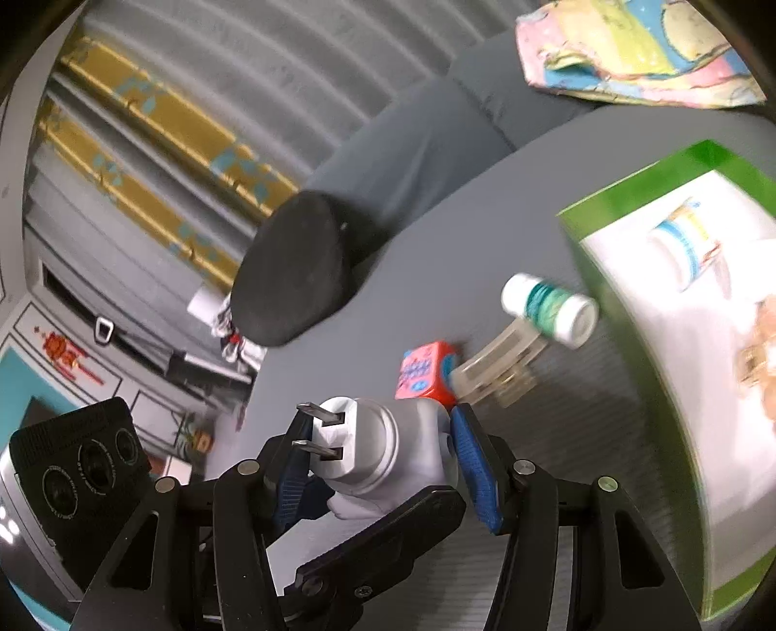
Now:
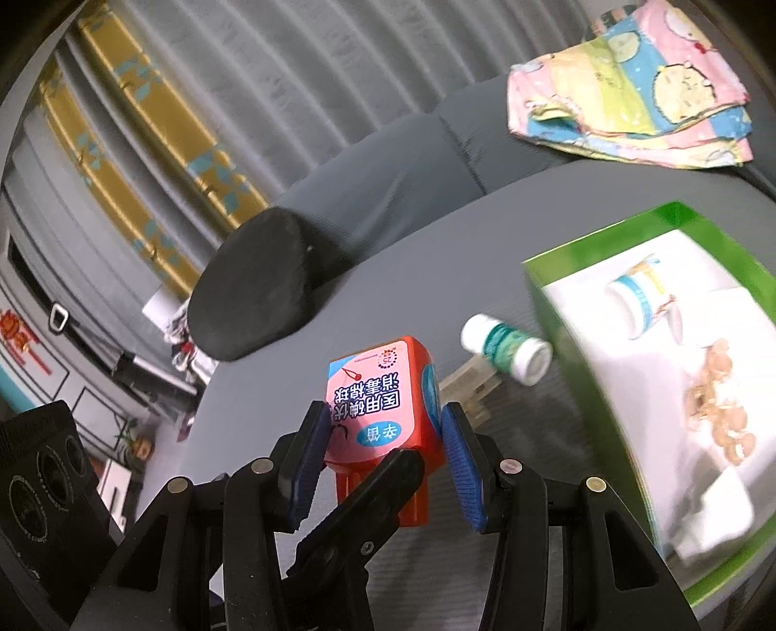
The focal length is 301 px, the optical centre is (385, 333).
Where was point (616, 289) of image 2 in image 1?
[658, 236]
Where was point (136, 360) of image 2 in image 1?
[187, 358]
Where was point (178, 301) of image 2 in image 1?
[222, 295]
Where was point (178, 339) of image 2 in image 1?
[225, 331]
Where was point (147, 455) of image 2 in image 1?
[207, 447]
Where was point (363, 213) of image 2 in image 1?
[393, 184]
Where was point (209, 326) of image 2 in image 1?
[252, 315]
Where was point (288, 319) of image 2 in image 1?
[330, 298]
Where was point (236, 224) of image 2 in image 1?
[269, 213]
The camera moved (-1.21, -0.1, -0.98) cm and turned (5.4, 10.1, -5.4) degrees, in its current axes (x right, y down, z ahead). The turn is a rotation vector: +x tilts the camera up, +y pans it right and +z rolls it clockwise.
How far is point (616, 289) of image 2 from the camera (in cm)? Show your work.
Same point in image 1: (658, 236)
Lens distortion: too large to triangulate
Estimated depth: about 17.6 cm
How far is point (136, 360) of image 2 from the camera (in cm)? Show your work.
Same point in image 1: (187, 358)
Lens distortion: too large to triangulate
Estimated depth: about 105.8 cm
